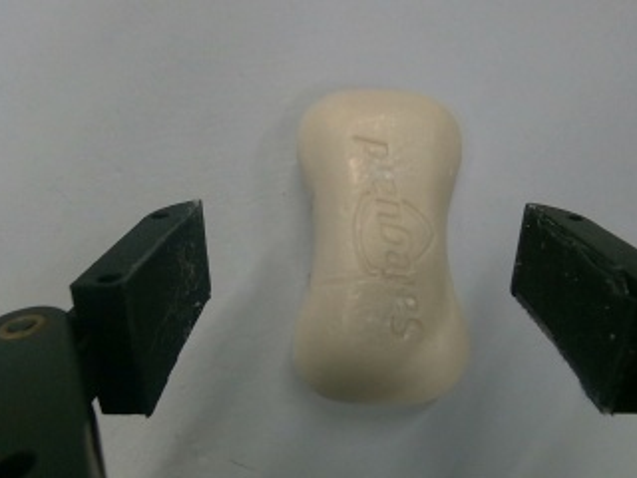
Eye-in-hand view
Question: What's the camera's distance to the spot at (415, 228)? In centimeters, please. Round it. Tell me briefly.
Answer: Approximately 12 centimetres.

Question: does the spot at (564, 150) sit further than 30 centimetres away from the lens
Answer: No

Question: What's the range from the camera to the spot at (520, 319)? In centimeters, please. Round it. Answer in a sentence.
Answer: The depth is 15 centimetres.

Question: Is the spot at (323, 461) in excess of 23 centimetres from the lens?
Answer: No

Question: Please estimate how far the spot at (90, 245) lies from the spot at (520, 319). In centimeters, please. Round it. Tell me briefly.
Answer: Roughly 15 centimetres.

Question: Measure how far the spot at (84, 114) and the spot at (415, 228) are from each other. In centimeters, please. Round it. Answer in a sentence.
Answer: I get 12 centimetres.

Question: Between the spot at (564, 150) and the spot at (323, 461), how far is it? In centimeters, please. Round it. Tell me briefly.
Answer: Roughly 14 centimetres in a straight line.

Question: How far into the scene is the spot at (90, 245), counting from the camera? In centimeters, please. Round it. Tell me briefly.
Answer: About 15 centimetres from the camera.

